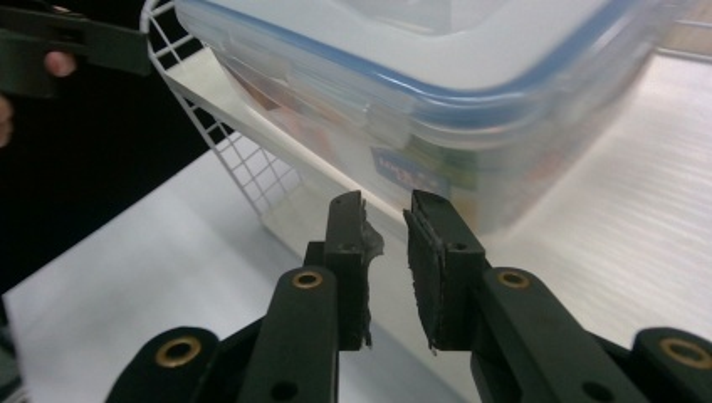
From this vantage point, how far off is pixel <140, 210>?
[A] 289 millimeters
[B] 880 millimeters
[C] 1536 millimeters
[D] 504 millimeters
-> [D]
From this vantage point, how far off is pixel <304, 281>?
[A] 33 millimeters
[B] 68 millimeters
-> [B]
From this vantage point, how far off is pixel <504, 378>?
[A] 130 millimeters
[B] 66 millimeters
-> [B]
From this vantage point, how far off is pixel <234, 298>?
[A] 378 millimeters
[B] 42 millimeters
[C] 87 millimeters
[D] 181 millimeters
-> [A]
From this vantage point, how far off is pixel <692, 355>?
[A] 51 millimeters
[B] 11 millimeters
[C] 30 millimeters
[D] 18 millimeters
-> [A]
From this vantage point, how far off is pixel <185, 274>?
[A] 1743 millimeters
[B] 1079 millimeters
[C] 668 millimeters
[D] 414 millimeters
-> [D]
